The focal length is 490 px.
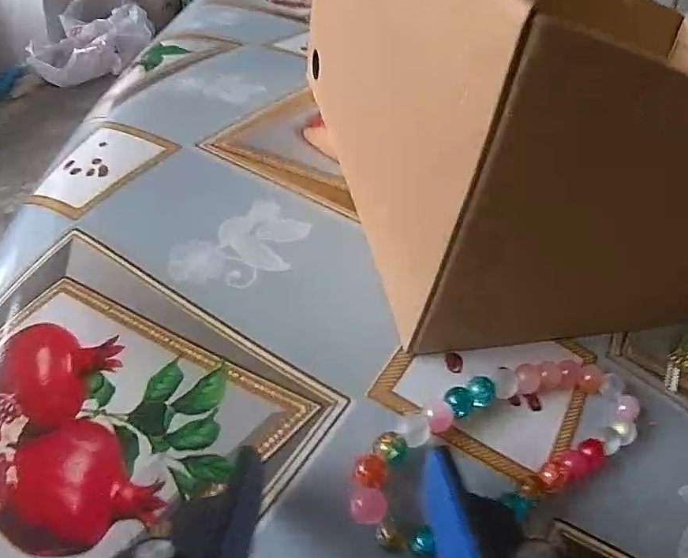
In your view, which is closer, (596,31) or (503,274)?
(503,274)

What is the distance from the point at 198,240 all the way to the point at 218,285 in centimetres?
2.5

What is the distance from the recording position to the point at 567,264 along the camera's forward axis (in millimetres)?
131

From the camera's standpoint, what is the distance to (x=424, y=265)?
134 mm

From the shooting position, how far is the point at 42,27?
3.816ft

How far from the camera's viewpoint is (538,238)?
12.0 centimetres

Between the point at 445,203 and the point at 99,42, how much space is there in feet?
4.618

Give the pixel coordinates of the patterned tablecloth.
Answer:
(259, 304)

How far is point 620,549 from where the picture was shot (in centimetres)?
11.5

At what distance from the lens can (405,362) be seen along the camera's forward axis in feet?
0.504

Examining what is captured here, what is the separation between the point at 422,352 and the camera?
15.4 cm

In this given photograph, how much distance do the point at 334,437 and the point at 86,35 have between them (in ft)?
4.889

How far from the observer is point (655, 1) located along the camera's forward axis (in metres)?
0.265

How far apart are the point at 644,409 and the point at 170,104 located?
0.272 m

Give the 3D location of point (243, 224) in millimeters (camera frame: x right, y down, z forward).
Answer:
(-39, -22, 188)

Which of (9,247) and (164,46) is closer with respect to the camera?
(9,247)

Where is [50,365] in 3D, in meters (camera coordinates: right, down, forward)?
(-0.095, 0.025, 0.135)

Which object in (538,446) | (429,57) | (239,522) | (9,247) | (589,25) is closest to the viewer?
(239,522)
